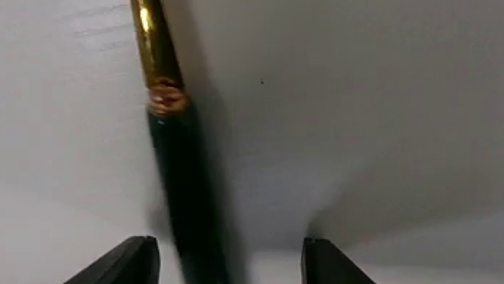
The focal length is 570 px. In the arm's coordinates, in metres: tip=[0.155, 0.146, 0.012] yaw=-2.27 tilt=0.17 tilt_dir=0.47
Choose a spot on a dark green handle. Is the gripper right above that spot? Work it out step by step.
Dark green handle: pixel (177, 147)
Going straight down, the gripper lands at: (228, 251)
Gap right in the picture ≈ -0.010 m
Gap up in the picture ≈ 0.036 m
Picture right, in the arm's axes = (cos(yaw), sin(yaw)) = (cos(-2.27), sin(-2.27)) = (-0.644, -0.765)
Picture up, in the arm's axes = (-sin(yaw), cos(yaw)) = (0.765, -0.644)
Move = gap right · picture right + gap up · picture up = -0.010 · (-0.644, -0.765) + 0.036 · (0.765, -0.644) = (0.034, -0.016) m
Goal = tip + move = (0.155, 0.146) + (0.034, -0.016) = (0.189, 0.130) m
Distance to move = √(0.034² + (-0.016)²) = 0.038 m
Lined up (within 0.02 m)? 0.038 ≥ 0.02, so no
